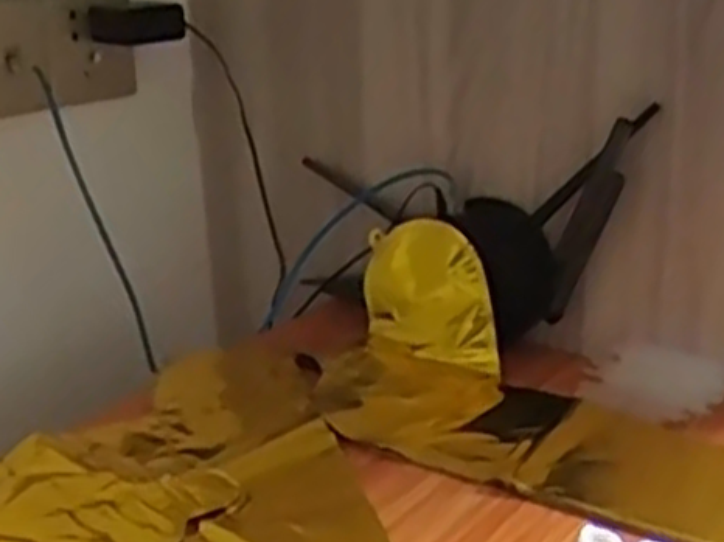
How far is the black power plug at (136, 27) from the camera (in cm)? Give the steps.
Edge pixels: (88, 27), (186, 20)
True span ≈ 8.2 cm
Apparent span = √((186 - 88)² + (27 - 20)²) = 98 px
Focal length ≈ 1090 px
Distance = focal length × true span / apparent span = 1090 × 8.2 / 98 = 91.2 cm
